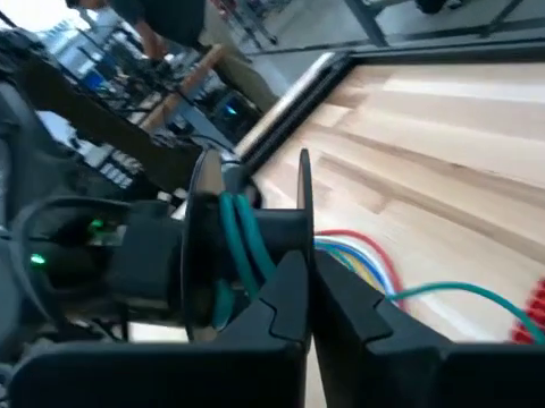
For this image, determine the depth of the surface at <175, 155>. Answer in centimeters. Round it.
68 cm
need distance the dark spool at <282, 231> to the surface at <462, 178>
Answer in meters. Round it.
0.30 m
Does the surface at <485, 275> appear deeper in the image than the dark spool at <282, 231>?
Yes
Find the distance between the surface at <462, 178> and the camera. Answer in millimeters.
352 mm
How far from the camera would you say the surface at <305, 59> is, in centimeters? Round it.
350 cm
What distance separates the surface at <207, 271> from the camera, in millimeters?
119 mm
